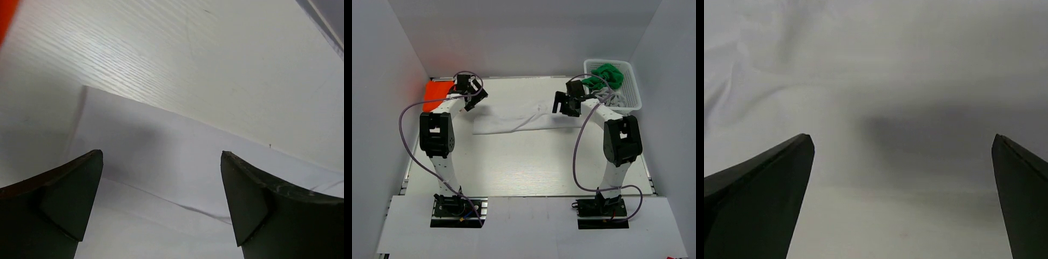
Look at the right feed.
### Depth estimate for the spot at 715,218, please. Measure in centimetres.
8.4 cm

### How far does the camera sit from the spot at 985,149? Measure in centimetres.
20.0 cm

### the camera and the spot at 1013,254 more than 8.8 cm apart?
yes

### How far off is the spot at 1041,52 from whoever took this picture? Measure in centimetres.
17.0 cm

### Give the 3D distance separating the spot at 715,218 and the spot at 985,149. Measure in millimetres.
156 mm

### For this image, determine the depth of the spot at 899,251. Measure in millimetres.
249 mm

